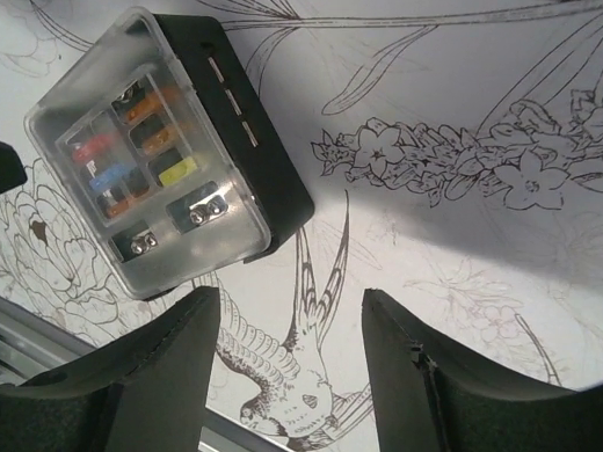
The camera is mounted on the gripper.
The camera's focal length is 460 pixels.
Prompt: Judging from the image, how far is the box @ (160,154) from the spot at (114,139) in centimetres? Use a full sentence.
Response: Taking depth into account, the box @ (160,154) and the spot at (114,139) are 2.1 cm apart.

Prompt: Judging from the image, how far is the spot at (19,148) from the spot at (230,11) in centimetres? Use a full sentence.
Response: Taking depth into account, the spot at (19,148) and the spot at (230,11) are 15.6 cm apart.

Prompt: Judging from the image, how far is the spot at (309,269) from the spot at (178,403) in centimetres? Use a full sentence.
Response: Taking depth into account, the spot at (309,269) and the spot at (178,403) are 10.8 cm apart.

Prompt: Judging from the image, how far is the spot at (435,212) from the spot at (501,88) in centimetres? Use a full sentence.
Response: Taking depth into account, the spot at (435,212) and the spot at (501,88) are 4.6 cm apart.

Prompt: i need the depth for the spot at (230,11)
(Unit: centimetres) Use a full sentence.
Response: Along the camera's viewing axis, the spot at (230,11) is 16.9 cm out.

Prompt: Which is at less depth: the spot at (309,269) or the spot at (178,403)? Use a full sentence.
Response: For the spot at (309,269) versus the spot at (178,403), closer to the camera is the spot at (178,403).

